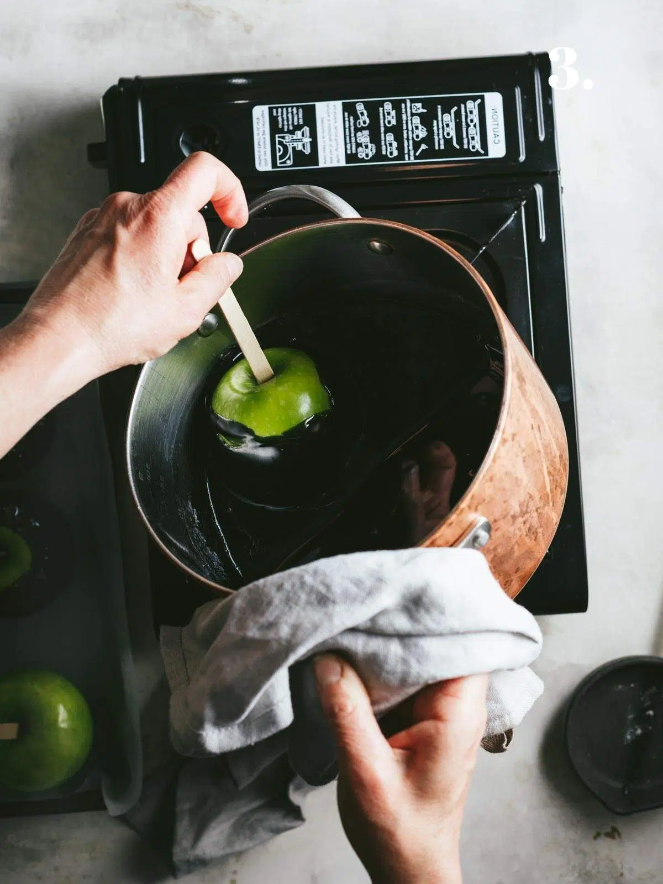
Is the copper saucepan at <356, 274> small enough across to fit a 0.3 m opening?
Yep.

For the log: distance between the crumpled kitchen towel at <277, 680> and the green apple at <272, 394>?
0.18 m.

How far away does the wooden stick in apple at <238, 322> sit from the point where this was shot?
0.65 m.

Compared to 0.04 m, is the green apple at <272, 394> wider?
Yep.

